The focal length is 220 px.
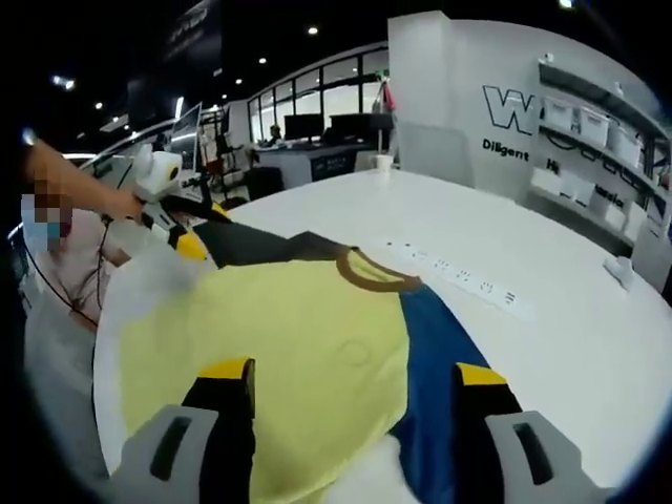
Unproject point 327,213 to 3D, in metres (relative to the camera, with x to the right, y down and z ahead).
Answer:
(-0.050, -0.118, 0.519)

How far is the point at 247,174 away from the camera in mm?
2464

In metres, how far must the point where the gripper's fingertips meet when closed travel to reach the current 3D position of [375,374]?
0.08

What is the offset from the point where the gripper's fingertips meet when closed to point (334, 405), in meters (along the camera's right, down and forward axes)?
(-0.023, 0.069, 0.037)

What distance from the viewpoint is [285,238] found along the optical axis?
0.42m

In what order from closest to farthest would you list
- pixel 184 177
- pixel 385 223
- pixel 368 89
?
pixel 385 223, pixel 184 177, pixel 368 89

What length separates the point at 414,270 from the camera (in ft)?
1.08

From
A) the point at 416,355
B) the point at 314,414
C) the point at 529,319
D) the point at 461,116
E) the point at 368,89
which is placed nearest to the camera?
the point at 314,414

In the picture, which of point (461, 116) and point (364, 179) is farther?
point (461, 116)

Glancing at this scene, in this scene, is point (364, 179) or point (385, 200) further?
point (364, 179)

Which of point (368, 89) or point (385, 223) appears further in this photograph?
point (368, 89)

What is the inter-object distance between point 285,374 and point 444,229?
0.41 metres

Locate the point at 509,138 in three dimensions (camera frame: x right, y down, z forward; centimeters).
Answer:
(164.2, -127.3, 154.0)

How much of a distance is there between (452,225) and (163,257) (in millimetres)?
676

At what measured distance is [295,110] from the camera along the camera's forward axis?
4148 millimetres

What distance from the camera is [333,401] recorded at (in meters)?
0.17

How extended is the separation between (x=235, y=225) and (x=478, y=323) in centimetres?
53.4

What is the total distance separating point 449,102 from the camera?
1704 mm

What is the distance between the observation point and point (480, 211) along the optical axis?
21.14 inches

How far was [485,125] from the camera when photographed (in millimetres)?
1660

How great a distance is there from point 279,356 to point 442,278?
24.5 centimetres

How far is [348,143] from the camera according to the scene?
7.267 ft

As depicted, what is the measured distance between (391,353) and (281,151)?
97.34 inches

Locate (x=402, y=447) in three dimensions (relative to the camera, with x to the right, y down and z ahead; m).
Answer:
(0.045, 0.151, 0.131)

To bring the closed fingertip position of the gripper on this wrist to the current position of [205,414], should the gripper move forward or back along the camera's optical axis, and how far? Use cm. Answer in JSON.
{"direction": "back", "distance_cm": 7.4}

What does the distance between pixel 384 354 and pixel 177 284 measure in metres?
0.36

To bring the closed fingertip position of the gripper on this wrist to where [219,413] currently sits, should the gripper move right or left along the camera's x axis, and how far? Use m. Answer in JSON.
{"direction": "left", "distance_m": 0.058}
